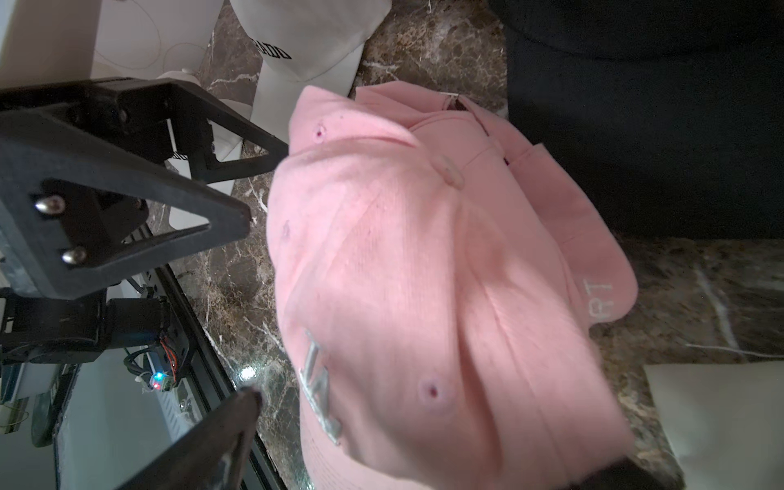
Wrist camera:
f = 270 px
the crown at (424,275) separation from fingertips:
4.9 centimetres
